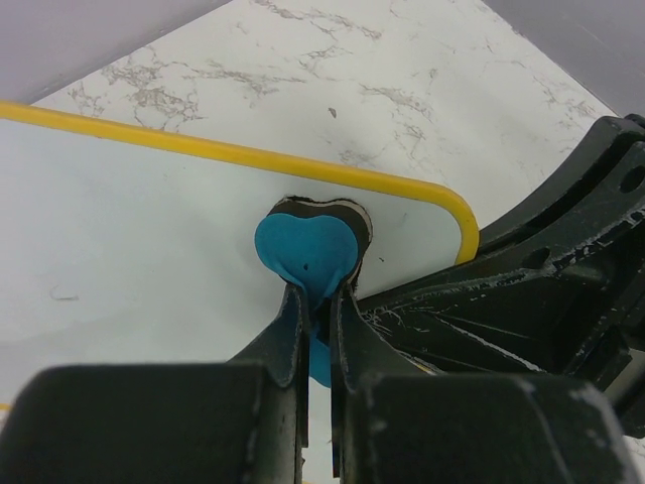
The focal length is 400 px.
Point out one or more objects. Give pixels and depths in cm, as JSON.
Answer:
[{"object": "blue eraser", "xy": [307, 252], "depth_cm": 12.9}]

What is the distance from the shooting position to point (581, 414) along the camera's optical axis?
34mm

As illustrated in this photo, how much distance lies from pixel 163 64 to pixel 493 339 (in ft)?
1.276

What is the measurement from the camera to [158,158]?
0.144 metres

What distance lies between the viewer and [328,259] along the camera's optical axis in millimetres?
129

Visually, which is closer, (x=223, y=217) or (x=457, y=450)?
(x=457, y=450)

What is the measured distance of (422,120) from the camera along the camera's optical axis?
0.372 meters

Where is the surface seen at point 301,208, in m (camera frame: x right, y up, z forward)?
(-0.009, 0.012, 0.131)

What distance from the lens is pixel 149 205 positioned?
15.6 centimetres

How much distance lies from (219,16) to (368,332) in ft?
1.374

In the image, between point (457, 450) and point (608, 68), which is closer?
point (457, 450)

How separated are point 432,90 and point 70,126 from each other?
32.9 cm

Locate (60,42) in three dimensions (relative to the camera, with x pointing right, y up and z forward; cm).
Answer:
(-23.9, 17.9, 34.9)

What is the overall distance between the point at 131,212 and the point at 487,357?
5.98 inches

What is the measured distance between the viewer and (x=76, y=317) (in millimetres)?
202

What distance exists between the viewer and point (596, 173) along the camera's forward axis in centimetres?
12.5

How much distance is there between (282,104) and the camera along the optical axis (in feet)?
1.223

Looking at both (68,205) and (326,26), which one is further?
(326,26)
